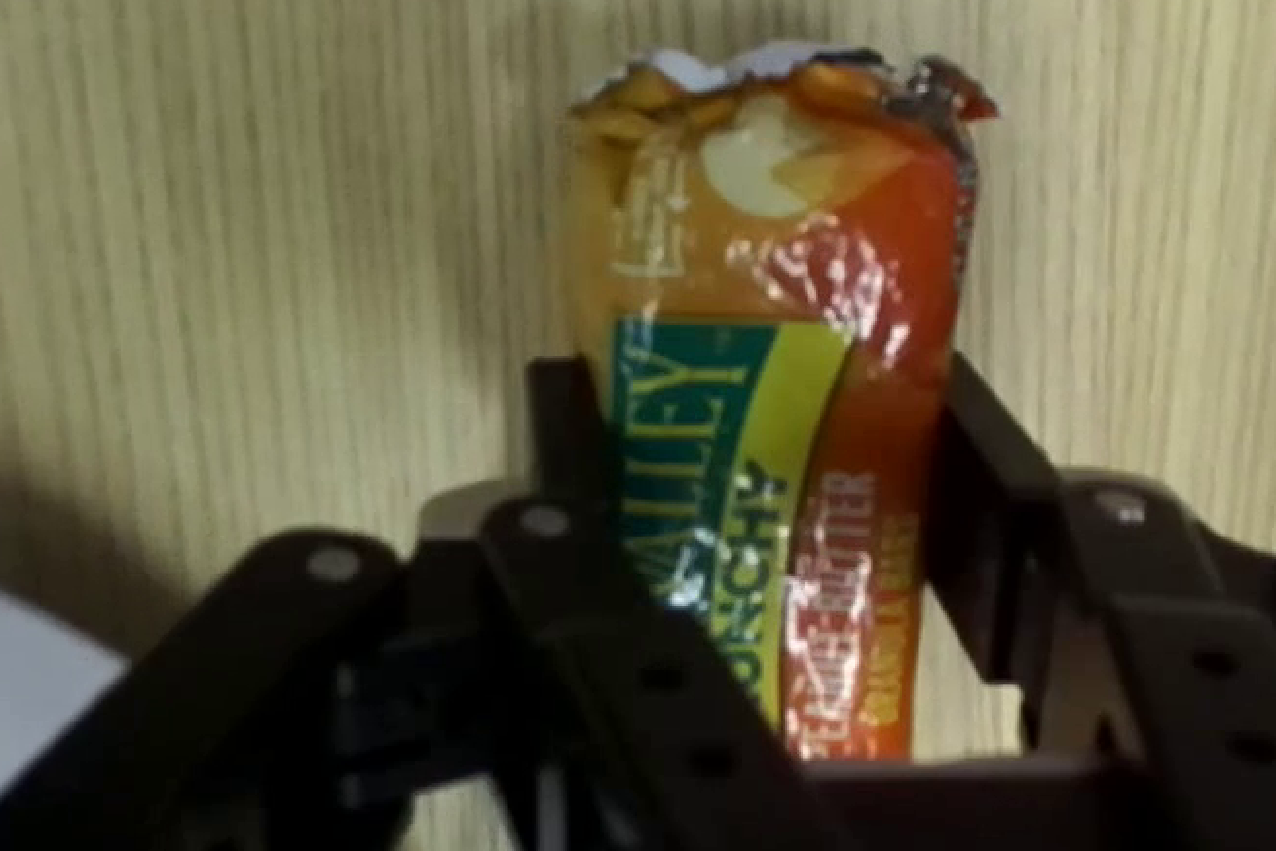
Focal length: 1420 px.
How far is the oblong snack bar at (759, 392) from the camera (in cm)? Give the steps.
Physical size ~ 3.6 cm
Edge pixels: (593, 370), (937, 416)
Size in the image = sqrt((937 - 593)**2 + (416 - 370)**2) = 347 px
Depth = focal length * physical size / size in the image = 1420 * 3.6 / 347 = 14.7 cm
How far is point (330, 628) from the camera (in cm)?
11.2
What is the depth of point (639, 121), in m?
0.150
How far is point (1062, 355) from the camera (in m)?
0.199
